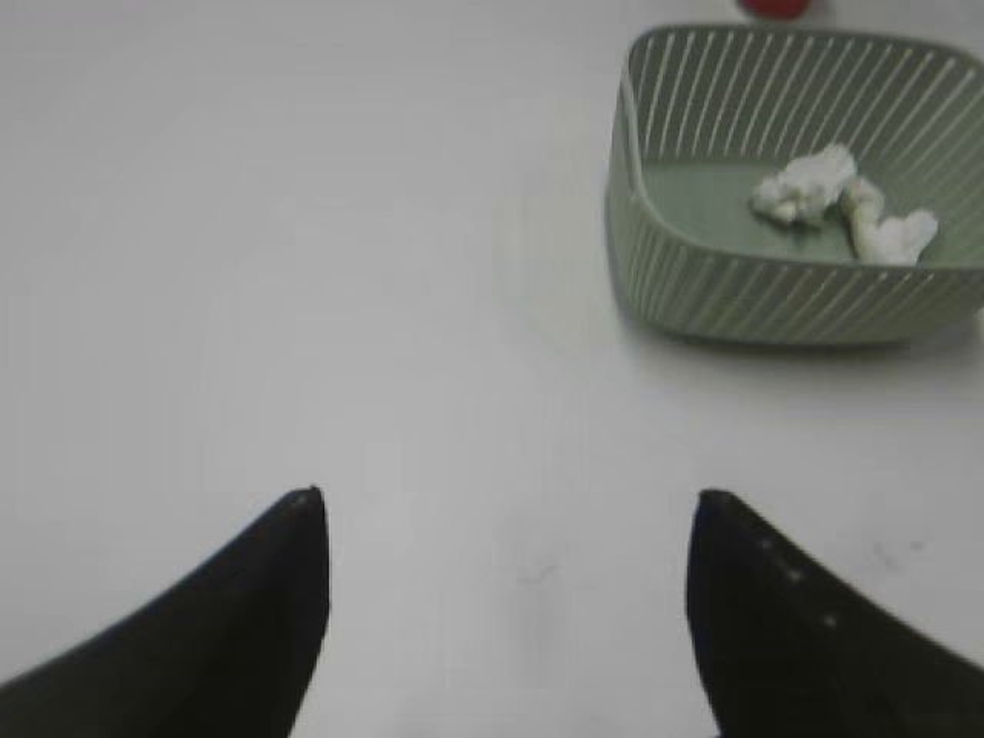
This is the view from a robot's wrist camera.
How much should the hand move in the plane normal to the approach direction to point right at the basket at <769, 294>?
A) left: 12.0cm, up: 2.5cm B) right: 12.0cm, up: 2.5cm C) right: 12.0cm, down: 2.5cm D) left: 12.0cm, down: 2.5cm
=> C
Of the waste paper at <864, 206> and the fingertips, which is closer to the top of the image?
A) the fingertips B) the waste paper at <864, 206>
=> B
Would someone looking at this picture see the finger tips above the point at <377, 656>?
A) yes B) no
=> A
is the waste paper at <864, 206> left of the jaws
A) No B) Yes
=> A
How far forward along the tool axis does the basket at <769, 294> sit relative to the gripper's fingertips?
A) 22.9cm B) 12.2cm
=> A
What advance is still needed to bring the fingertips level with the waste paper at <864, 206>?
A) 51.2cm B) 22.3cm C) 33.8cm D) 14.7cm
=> C
